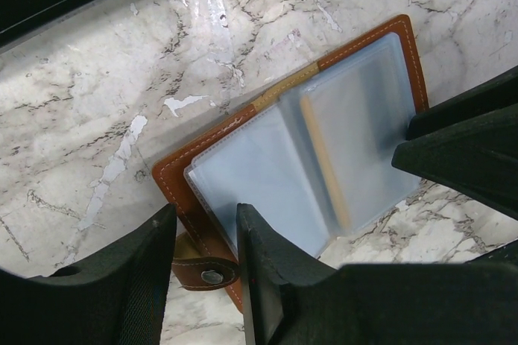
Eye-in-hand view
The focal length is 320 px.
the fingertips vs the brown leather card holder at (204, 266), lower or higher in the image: higher
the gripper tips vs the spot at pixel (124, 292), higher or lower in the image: higher
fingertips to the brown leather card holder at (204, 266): 26 millimeters
